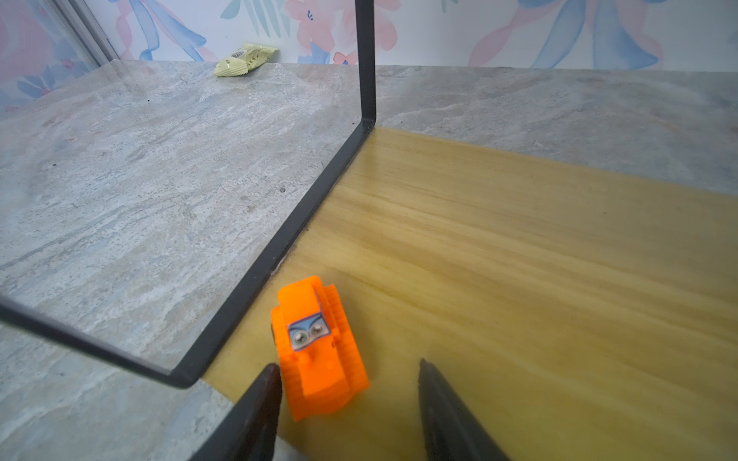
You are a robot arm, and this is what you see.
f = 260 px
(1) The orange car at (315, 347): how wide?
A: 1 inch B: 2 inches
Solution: A
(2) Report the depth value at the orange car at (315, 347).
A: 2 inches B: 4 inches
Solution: B
